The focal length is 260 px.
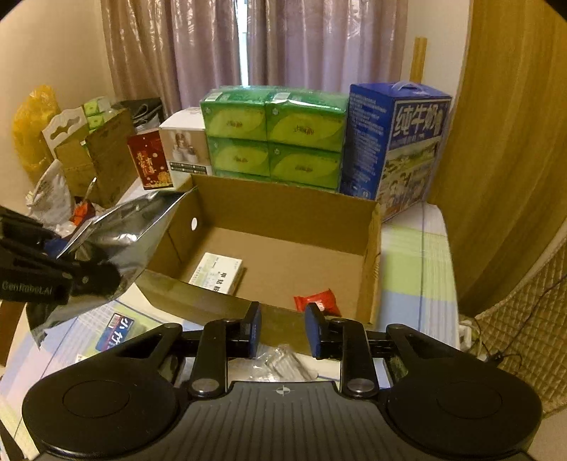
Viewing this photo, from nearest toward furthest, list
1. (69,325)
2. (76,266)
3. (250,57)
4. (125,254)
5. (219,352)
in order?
(219,352) < (76,266) < (125,254) < (69,325) < (250,57)

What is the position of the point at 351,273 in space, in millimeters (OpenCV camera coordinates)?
(116, 51, 434)

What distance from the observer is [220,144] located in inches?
18.08

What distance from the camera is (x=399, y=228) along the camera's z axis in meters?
0.506

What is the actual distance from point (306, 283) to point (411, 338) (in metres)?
0.345

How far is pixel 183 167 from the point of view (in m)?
0.520

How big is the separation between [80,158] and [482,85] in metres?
1.339

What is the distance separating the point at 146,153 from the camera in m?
0.517

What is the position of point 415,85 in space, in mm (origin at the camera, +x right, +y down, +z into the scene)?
(248, -296, 385)

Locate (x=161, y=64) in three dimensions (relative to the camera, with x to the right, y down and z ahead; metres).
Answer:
(-0.619, -0.915, 1.015)

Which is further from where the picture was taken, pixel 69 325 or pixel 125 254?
pixel 69 325

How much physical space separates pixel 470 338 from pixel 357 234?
21.01 inches

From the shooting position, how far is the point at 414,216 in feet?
1.739

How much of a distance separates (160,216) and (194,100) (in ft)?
3.699

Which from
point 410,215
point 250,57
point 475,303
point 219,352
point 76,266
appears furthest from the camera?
point 250,57

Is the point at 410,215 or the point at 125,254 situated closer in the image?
the point at 125,254

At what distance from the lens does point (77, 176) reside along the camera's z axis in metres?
0.890

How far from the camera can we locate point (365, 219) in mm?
397

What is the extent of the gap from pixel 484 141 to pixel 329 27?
0.722 m

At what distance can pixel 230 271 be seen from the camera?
42.1 centimetres

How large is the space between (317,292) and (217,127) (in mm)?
333

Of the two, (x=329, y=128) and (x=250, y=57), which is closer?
(x=329, y=128)

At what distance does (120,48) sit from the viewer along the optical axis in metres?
1.020
